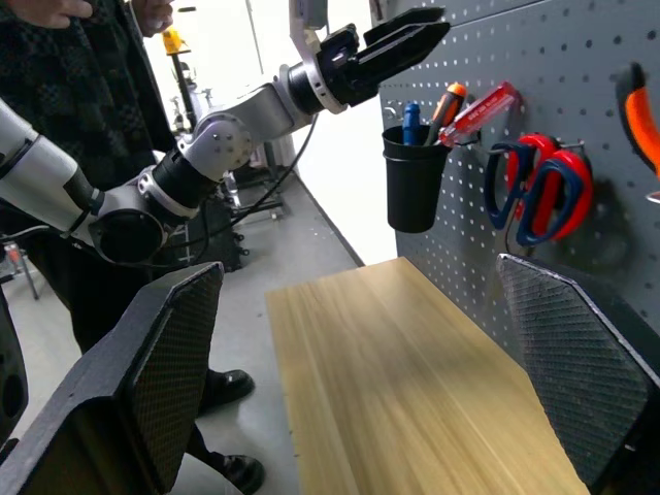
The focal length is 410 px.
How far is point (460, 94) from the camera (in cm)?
43.7
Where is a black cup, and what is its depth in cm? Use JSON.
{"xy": [416, 167], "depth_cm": 45.4}
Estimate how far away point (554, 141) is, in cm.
32.2
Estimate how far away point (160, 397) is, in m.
0.07
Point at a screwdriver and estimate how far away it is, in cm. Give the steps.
Location: (450, 103)
Opposite edges: (430, 144), (460, 84)
Span in the image = √((460 - 430)² + (144 - 84)²) = 67 px
Actual span ≈ 7.1 cm
Distance from the camera = focal length · actual span / span in the image = 410 · 7.1 / 67 = 43.4 cm
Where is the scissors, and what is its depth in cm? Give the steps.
Location: (555, 180)
Opposite edges: (485, 202), (591, 174)
Span in the image = √((591 - 485)² + (202 - 174)²) = 110 px
Actual span ≈ 9.1 cm
Distance from the camera = focal length · actual span / span in the image = 410 · 9.1 / 110 = 33.9 cm
